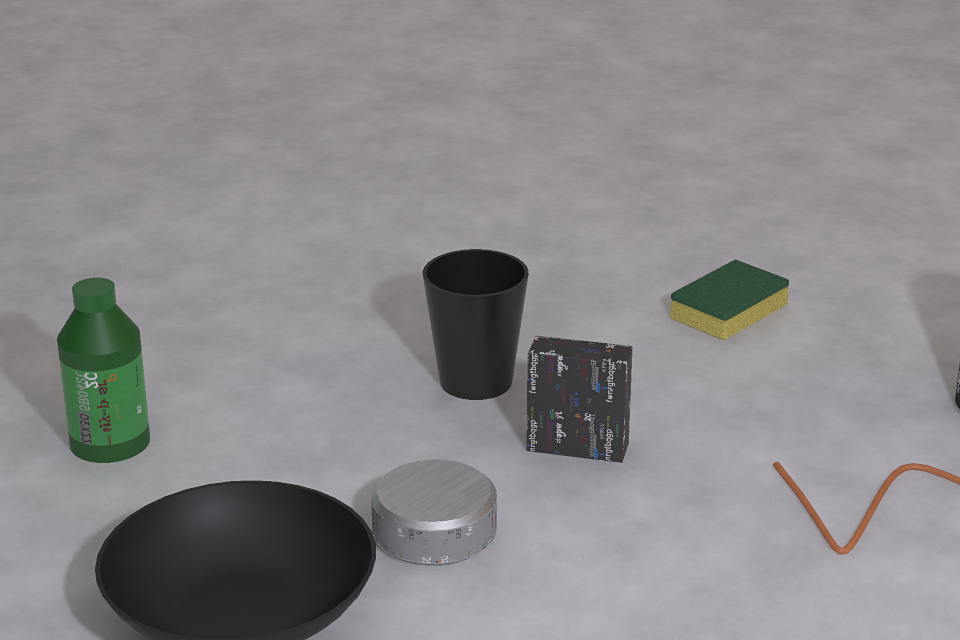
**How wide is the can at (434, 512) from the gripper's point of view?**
0.3 ft

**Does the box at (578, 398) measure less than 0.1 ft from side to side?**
No

